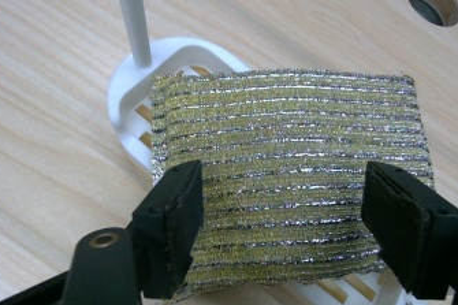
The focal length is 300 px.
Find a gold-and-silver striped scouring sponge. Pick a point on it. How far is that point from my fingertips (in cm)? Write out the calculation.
Where the fingertips would meet: at (281, 186), depth ≈ 11.2 cm
Gold-and-silver striped scouring sponge: at (283, 129), depth ≈ 10.8 cm
Forward = object depth − fingertip depth = 10.8 − 11.2 = -0.4 cm
Right of the fingertips ≈ 0.1 cm
Down from the fingertips ≈ -2.1 cm
Straight-line distance = √(forward² + right² + down²) = √((-0.4)² + 0.1² + (-2.1)²) = 2.1 cm
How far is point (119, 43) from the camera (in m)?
0.159
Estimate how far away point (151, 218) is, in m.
0.067
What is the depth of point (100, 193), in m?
0.132
